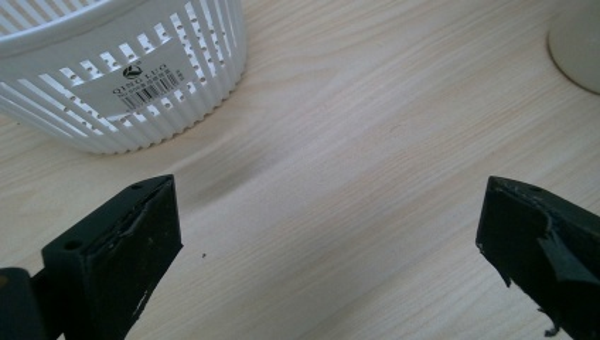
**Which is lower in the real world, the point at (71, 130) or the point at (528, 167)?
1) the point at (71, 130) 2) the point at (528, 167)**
2) the point at (528, 167)

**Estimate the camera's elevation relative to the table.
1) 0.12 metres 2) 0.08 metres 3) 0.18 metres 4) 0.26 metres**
3) 0.18 metres

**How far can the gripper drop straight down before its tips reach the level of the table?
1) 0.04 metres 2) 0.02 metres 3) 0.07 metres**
3) 0.07 metres

